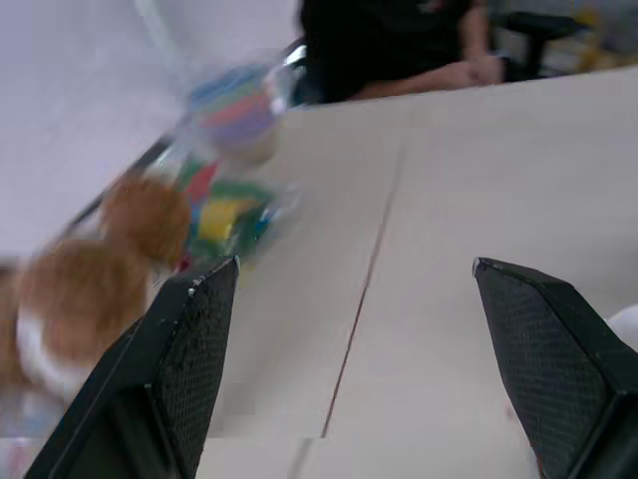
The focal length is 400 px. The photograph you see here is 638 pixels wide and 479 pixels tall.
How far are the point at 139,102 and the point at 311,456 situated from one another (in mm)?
541

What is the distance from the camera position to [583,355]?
62 mm

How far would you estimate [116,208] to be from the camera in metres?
0.318

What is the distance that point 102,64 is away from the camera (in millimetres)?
525

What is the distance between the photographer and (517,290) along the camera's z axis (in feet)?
0.264

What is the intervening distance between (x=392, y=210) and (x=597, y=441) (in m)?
0.404

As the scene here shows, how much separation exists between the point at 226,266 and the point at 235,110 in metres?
0.462

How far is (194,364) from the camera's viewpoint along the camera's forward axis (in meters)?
0.071

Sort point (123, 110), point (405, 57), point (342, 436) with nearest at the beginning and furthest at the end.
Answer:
1. point (342, 436)
2. point (123, 110)
3. point (405, 57)

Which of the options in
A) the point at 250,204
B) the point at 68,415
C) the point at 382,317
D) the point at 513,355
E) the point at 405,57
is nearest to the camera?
the point at 68,415

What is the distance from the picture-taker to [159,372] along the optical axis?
2.30 inches

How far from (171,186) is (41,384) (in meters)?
0.177

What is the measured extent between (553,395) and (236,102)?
1.663ft

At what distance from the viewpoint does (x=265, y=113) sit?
532mm

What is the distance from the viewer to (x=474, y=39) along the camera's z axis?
2.956 ft

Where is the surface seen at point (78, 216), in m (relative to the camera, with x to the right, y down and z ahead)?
(-0.332, -0.034, 0.538)

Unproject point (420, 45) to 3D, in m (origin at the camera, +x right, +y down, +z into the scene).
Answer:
(0.230, -0.442, 0.880)

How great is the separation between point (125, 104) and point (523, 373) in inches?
24.58

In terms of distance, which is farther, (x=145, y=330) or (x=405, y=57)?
(x=405, y=57)

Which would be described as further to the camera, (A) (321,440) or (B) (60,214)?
(B) (60,214)

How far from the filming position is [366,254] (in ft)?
1.361

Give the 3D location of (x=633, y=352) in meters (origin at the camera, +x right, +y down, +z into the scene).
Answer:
(0.050, 0.018, 0.061)

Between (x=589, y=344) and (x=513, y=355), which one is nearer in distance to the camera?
(x=589, y=344)
